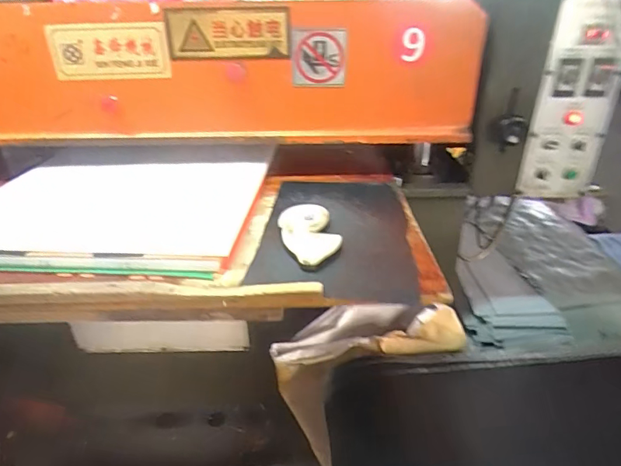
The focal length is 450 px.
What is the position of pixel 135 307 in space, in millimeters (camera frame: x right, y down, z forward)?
(-280, 119, 713)

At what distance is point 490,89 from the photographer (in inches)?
45.10

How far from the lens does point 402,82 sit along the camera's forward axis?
1.163 m

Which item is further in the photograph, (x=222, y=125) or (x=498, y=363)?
(x=222, y=125)

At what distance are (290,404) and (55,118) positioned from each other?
0.952 metres

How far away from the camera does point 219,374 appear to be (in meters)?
1.613

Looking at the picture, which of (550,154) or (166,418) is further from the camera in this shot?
(166,418)

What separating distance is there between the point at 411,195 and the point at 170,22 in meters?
0.699

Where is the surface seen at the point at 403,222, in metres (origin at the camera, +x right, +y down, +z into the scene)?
(0.192, -0.022, 0.926)

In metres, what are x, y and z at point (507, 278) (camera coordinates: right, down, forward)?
(0.665, 0.153, 1.502)

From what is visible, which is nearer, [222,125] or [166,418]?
[222,125]

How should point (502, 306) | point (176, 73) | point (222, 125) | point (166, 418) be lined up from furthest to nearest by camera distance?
point (166, 418) > point (502, 306) > point (222, 125) > point (176, 73)

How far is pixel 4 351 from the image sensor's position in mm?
1474

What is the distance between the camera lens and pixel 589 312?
1.392 meters

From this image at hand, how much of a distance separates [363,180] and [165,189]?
0.521 m

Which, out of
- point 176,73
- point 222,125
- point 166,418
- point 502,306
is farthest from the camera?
point 166,418

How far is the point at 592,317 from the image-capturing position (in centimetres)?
138.7

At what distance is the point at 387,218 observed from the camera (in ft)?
3.095

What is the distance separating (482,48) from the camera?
41.64 inches

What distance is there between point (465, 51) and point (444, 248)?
0.573m

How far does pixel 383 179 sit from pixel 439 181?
15.0 cm

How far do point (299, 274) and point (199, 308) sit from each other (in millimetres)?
172

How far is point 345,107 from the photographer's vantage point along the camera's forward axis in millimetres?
1114
